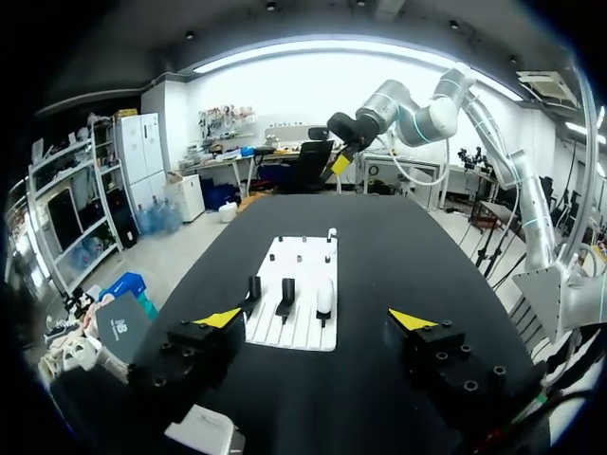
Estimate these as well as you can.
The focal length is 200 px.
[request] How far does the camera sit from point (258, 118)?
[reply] 277 centimeters or so.
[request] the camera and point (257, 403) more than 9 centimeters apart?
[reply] yes
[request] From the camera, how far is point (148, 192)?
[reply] Around 228 centimeters.
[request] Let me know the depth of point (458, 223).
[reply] I'd say 232 centimeters.
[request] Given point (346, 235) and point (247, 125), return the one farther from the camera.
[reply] Probably point (247, 125).
